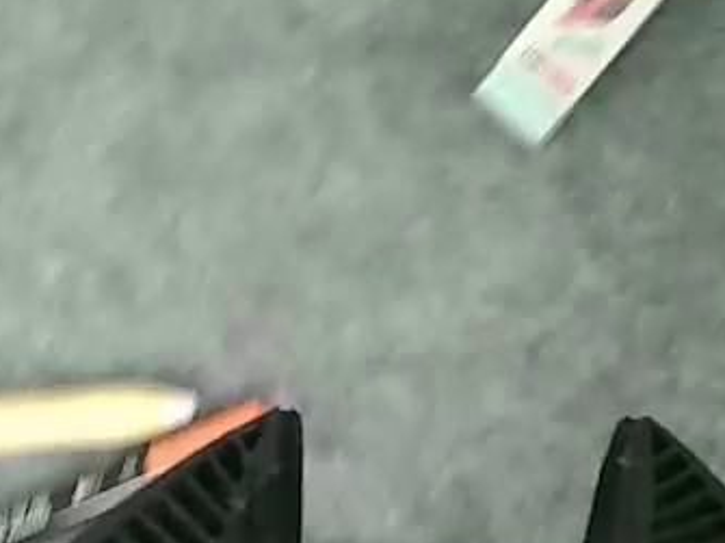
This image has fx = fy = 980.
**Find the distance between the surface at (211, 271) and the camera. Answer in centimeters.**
Around 20.4cm.

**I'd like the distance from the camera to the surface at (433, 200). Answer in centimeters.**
Around 19.5cm.

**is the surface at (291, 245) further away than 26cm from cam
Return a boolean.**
False

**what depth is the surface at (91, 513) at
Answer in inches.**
Around 8.2in.

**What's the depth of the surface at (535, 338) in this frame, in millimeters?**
Around 194mm.

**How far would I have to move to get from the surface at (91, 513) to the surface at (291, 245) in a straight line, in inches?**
Around 2.8in.

